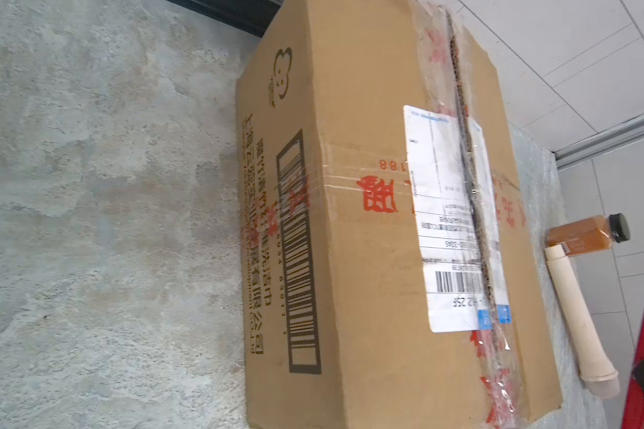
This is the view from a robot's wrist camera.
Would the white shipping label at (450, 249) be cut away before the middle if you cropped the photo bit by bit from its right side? yes
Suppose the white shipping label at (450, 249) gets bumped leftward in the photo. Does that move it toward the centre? yes
